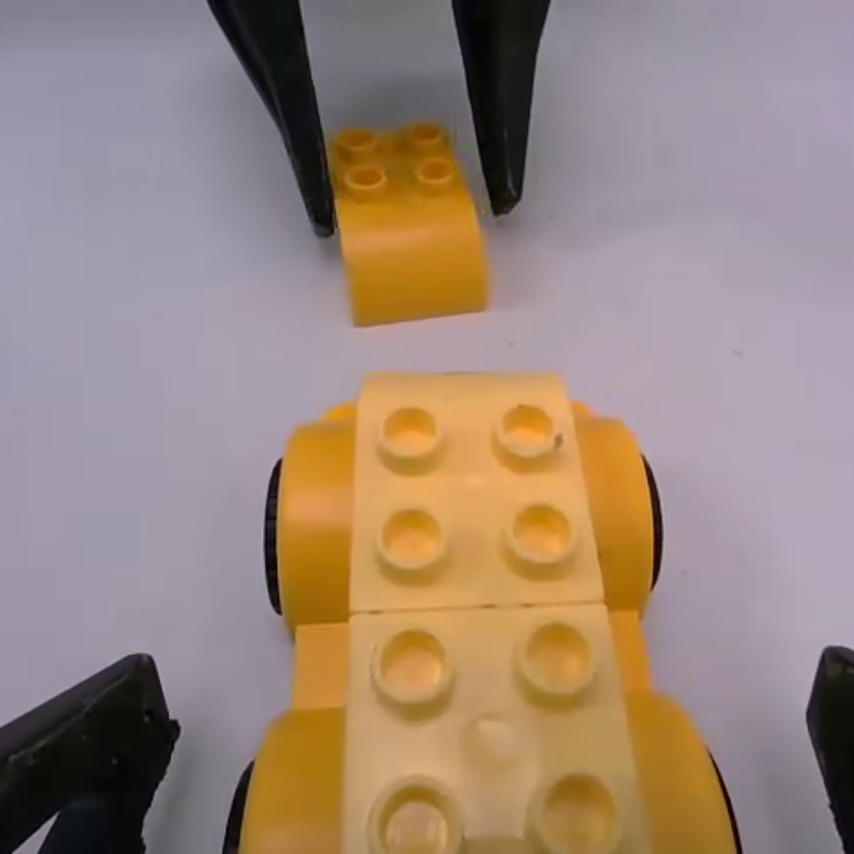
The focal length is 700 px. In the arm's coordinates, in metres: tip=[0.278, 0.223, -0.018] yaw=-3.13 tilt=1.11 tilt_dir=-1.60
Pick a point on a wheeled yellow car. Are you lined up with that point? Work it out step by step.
Wheeled yellow car: at (474, 570)
Where the gripper would land if it went straight down: (489, 691)
Gap right in the image ~ -0.003 m
Gap up in the image ~ 0.010 m
Image right, in the arm's axes = (cos(yaw), sin(yaw)) = (cos(-3.13), sin(-3.13)) = (-1.000, -0.012)
Image up, in the arm's axes = (-sin(yaw), cos(yaw)) = (0.012, -1.000)
Move = gap right * image right + gap up * image up = -0.003 * (-1.000, -0.012) + 0.010 * (0.012, -1.000) = (0.003, -0.010) m
New position = tip + move = (0.278, 0.223) + (0.003, -0.010) = (0.281, 0.213) m
Length of the move = sqrt(0.003**2 + (-0.010)**2) = 0.010 m
Lined up (within 0.02 m)? 0.010 < 0.02, so yes
